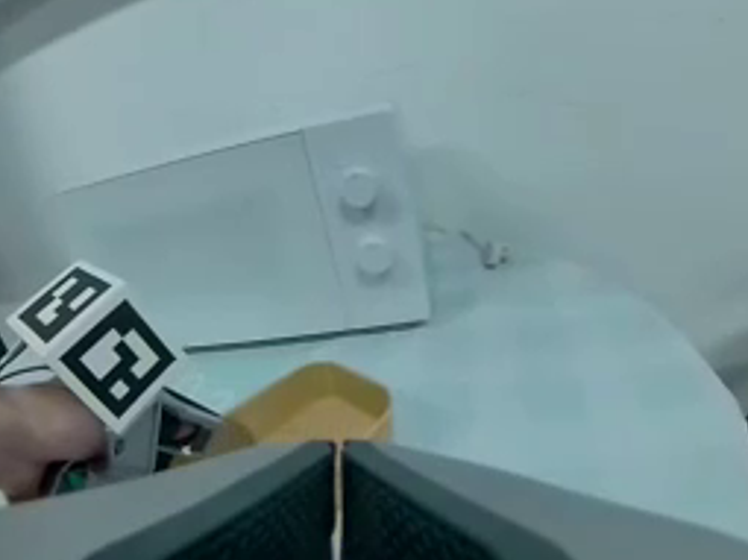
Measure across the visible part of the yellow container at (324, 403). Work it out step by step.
Actual size: about 13.2 cm
Opposite edges: (233, 411), (388, 399)
Size in pixels = sqrt((388 - 233)^2 + (411 - 399)^2) = 155 px
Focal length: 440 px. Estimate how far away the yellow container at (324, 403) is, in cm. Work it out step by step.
Depth = focal length * actual size / size in pixels = 440 * 13.2 / 155 = 37.5 cm
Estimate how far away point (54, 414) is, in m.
0.214
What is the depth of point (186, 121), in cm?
86.0
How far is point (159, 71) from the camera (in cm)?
83.5
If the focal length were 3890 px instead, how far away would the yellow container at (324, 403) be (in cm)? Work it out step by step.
Depth = focal length * actual size / size in pixels = 3890 * 13.2 / 155 = 331.3 cm
